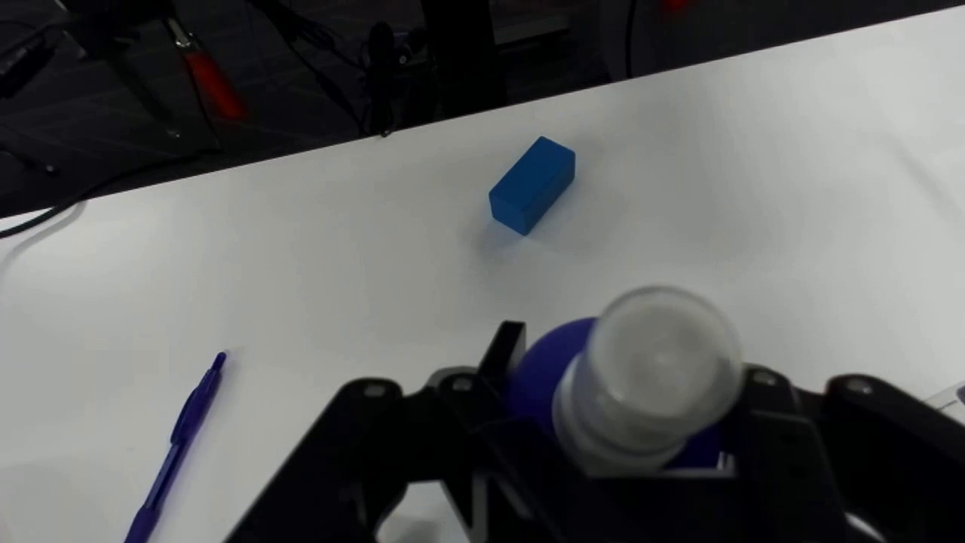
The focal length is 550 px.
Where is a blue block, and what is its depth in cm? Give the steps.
Position in the image: (531, 185)
Opposite edges: (500, 222), (565, 147)
Span in the image = √((565 − 500)² + (222 − 147)²) = 99 px
Real span ≈ 6.8 cm
Depth = focal length × real span ÷ span in the image = 550 × 6.8 ÷ 99 = 37.8 cm
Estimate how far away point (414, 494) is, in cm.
31.2
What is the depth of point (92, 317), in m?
0.407
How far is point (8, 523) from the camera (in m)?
0.340
